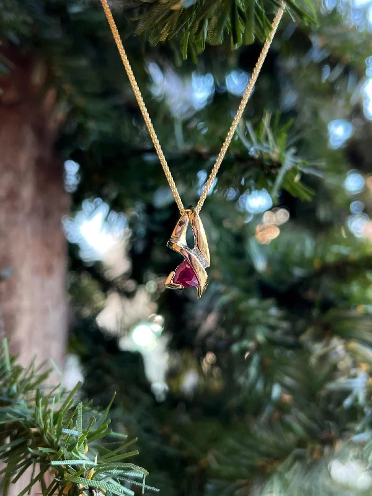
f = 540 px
The real-world width of the pendant at (190, 255) is close to 1 centimeter.
The maximum extent of the pendant at (190, 255) is roughly 2 centimeters.
The camera sees the pendant at (190, 255) at a depth of 12 centimeters.
